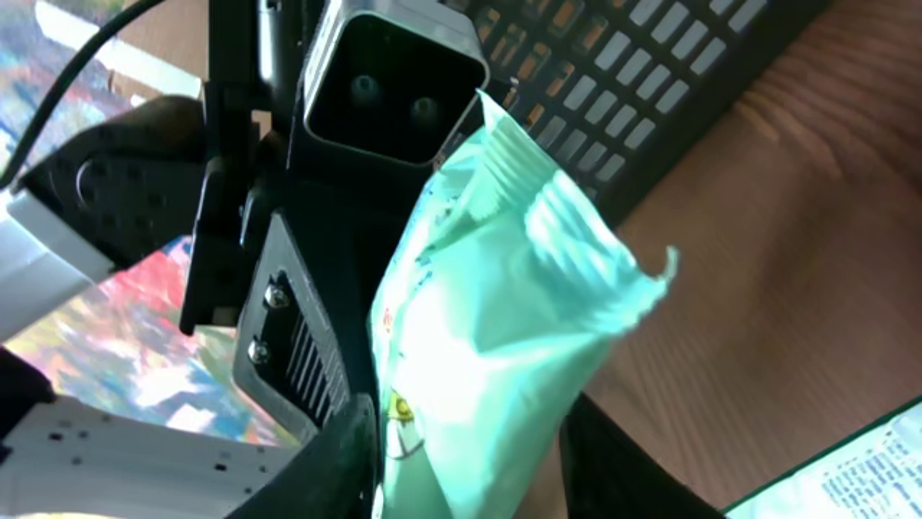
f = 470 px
gripper-frame up/down to the pale green pouch @ (513, 289): up: 3.5 centimeters
sideways alignment to the pale green pouch @ (513, 289): right: 0.9 centimeters
lens-to-pale green pouch @ (513, 289) distance: 7.6 centimeters
